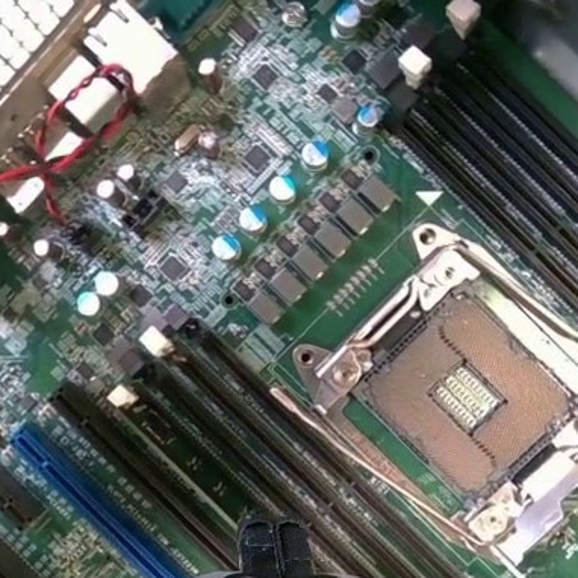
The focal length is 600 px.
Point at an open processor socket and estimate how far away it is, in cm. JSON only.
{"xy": [471, 394], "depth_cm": 19.8}
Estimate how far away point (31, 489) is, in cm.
21.5
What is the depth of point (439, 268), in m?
0.192
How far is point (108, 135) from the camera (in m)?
0.192
